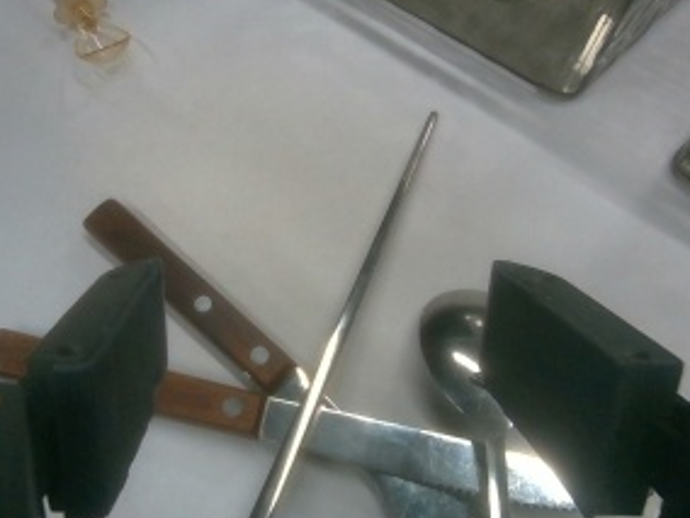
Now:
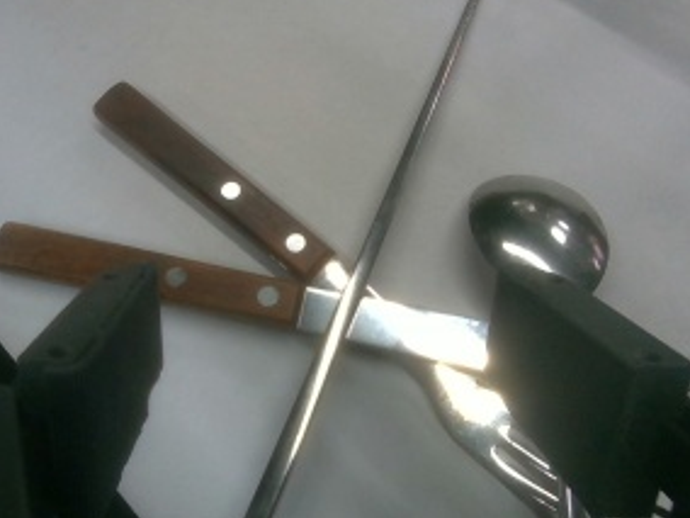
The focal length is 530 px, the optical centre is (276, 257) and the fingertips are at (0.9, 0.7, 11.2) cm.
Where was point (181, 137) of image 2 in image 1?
[160, 252]
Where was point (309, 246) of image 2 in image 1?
[273, 357]
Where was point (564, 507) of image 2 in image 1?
out of view
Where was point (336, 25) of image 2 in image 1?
[307, 145]
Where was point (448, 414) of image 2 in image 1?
out of view
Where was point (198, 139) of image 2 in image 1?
[176, 253]
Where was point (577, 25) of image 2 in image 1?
[522, 149]
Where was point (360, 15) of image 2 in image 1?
[329, 136]
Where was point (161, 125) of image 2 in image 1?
[143, 240]
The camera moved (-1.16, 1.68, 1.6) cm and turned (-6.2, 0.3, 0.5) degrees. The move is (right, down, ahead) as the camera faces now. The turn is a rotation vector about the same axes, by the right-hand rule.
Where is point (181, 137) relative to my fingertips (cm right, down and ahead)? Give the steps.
Same point in image 1: (160, 252)
Lens distortion: small
With the camera's turn undone = (160, 252) rotated by (6.2, -0.3, -0.5) degrees = (156, 195)
Shift in y = 195 − 137 = 58 px
Pixels from centre = 195 − 257 = -62 px
Depth = (focal length × move down − pixels from centre × move ahead) ÷ shift = (530 × 1.68 − (-62) × 1.6) ÷ 58 = (890.4 − (-99.2)) ÷ 58 = 989.6 ÷ 58 = 17.1 cm
Right of the camera = (x − centre x) × depth ÷ focal length = (181 − 276) × 17.1 ÷ 530 = -3.1 cm
Down from the camera = (y − centre y) × depth ÷ focal length = (137 − 257) × 17.1 ÷ 530 = -3.9 cm
From the fingertips = (right, down, depth) − fingertips = (-3.1, -3.9, 17.1) − (0.9, 0.7, 11.2) = (-4.0, -4.6, 5.9) cm
Between the fingers? no
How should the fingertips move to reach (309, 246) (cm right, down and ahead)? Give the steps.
Same point in image 1: (273, 357)
Lens distortion: small
With the camera's turn undone = (273, 357) rotated by (6.2, -0.3, -0.5) degrees = (271, 299)
Shift in y = 299 − 246 = 53 px
Pixels from centre = 299 − 257 = 42 px
Depth = (focal length × move down − pixels from centre × move ahead) ÷ shift = (530 × 1.68 − 42 × 1.6) ÷ 53 = (890.4 − 67.2) ÷ 53 = 823.2 ÷ 53 = 15.5 cm
Right of the camera = (x − centre x) × depth ÷ focal length = (309 − 276) × 15.5 ÷ 530 = 1.0 cm
Down from the camera = (y − centre y) × depth ÷ focal length = (246 − 257) × 15.5 ÷ 530 = -0.3 cm
From the fingertips = (right, down, depth) − fingertips = (1.0, -0.3, 15.5) − (0.9, 0.7, 11.2) = (0.1, -1.0, 4.3) cm
Between the fingers? no
